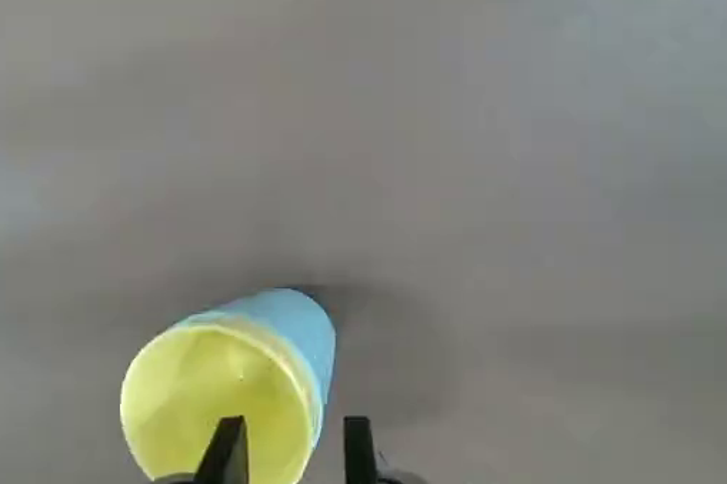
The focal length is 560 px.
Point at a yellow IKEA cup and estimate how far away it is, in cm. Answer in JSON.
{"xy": [247, 379], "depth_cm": 23.1}
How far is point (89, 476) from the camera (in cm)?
34.5
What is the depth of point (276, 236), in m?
0.298
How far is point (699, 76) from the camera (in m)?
0.247
